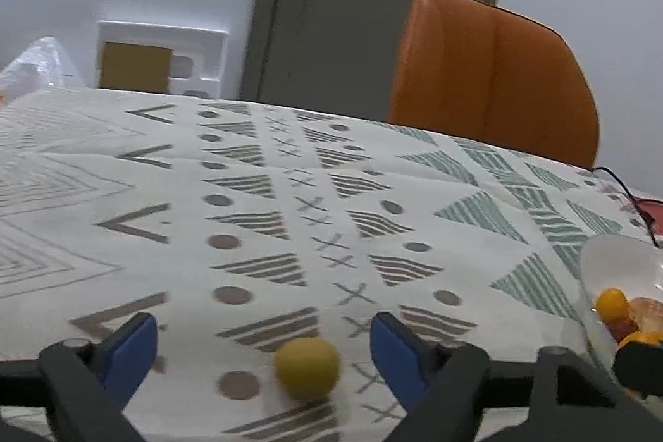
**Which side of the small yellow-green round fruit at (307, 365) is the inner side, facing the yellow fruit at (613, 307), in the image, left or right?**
Right

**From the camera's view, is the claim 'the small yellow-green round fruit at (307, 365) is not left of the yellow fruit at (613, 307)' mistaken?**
Yes

